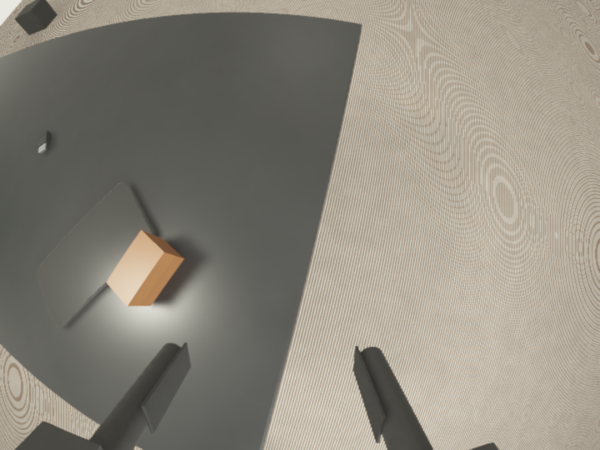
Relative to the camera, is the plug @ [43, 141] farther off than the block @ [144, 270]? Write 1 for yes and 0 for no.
1
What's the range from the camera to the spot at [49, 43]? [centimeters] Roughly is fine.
34 cm
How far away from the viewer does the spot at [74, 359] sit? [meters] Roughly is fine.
0.21 m
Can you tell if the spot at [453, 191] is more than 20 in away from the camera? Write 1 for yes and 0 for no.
1
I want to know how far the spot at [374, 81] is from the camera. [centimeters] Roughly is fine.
101 cm
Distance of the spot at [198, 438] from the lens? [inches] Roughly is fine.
8 in
